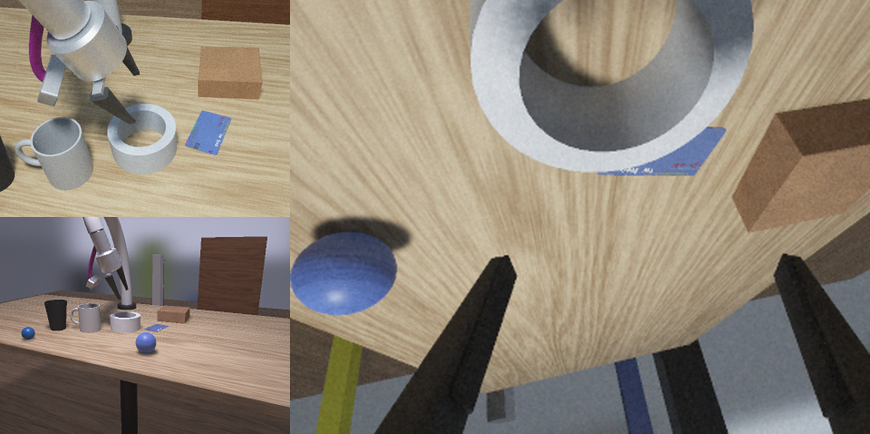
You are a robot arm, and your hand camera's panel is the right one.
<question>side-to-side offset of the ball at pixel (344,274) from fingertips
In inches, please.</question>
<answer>left by 7.3 inches</answer>
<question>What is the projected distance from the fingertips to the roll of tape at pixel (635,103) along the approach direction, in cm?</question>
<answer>approx. 11.1 centimeters</answer>
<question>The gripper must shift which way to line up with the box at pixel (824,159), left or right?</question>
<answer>right</answer>
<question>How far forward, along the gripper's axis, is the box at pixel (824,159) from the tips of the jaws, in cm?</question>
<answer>approx. 13.9 centimeters</answer>
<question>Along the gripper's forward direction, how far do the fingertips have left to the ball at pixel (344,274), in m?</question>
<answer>approx. 0.068 meters</answer>
